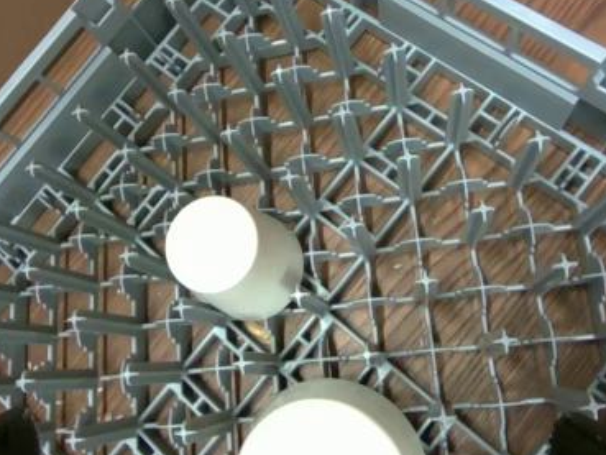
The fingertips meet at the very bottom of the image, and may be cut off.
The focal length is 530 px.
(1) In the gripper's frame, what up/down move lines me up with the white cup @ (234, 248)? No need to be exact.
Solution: Down: 6 centimetres
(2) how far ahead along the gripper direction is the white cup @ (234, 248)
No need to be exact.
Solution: 20 centimetres
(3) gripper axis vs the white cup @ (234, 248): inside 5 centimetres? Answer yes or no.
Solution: No
